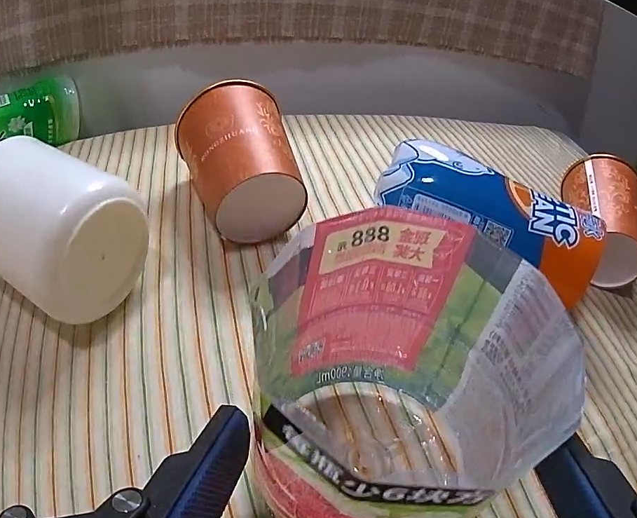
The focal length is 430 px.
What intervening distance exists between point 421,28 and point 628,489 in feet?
1.425

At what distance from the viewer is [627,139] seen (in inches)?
23.04

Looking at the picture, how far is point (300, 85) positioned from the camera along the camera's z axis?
402 millimetres

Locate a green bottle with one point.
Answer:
(19,121)

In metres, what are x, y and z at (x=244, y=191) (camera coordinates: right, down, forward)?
(-0.037, -0.034, 0.212)

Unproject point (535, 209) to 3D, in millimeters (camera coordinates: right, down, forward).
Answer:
(110, -27, 201)

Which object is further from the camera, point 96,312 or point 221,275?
point 221,275

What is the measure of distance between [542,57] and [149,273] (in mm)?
486

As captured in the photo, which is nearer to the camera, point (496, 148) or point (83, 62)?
point (83, 62)

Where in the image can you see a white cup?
(58, 230)

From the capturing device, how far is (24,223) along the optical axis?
5.94 inches

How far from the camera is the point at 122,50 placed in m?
0.325

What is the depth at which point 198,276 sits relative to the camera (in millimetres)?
222

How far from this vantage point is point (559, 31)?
0.408 m

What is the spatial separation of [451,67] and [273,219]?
31.9 cm

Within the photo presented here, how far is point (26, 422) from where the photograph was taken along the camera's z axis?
149mm

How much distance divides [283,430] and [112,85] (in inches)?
14.89

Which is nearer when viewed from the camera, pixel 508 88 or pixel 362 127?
pixel 362 127

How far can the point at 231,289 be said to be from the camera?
0.218 m
